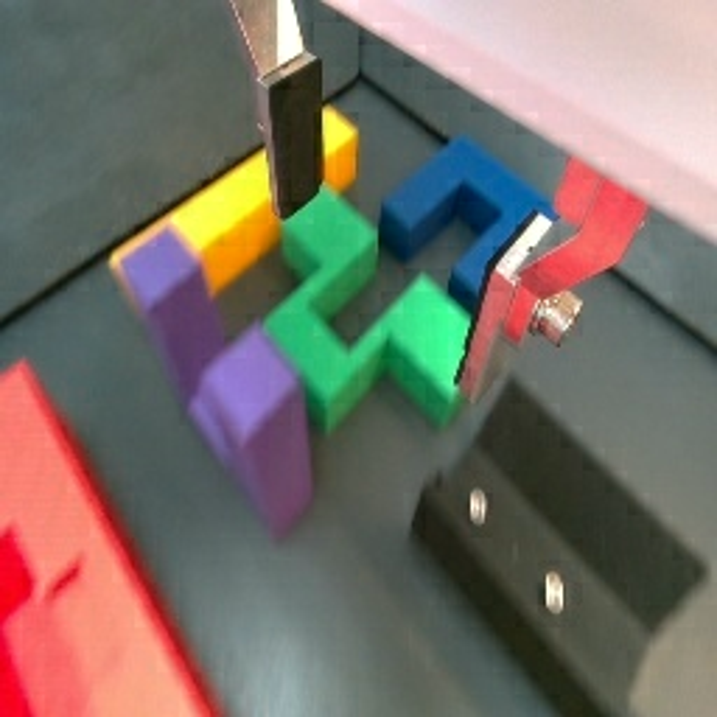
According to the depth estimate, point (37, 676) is 8.3 inches from the camera.
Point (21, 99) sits 11.8 inches from the camera.
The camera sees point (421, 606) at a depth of 9.4 inches.
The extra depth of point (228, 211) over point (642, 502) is 3.4 inches.
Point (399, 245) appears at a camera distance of 13.3 inches.
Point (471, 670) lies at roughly 8.8 inches from the camera.
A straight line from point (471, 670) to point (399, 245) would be 8.7 inches long.
